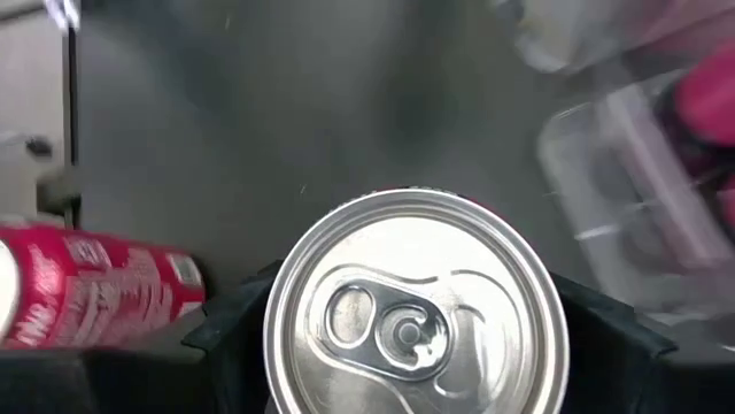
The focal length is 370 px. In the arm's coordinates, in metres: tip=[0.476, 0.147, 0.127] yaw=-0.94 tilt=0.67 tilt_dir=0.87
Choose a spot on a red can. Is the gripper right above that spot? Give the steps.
Red can: at (95, 288)
Where the gripper would land: (405, 272)
Gap right in the image ≈ -0.128 m
Gap up in the image ≈ -0.002 m
Image right, in the arm's axes = (cos(yaw), sin(yaw)) = (cos(-0.94), sin(-0.94)) = (0.590, -0.808)
Image up, in the arm's axes = (-sin(yaw), cos(yaw)) = (0.808, 0.590)
Move = gap right * image right + gap up * image up = -0.128 * (0.590, -0.808) + (-0.002) * (0.808, 0.590) = (-0.077, 0.102) m
New position = tip + move = (0.476, 0.147) + (-0.077, 0.102) = (0.399, 0.249) m
Length of the move = sqrt((-0.077)^2 + 0.102^2) = 0.128 m
Lined up (within 0.02 m)? 0.128 >= 0.02, so no
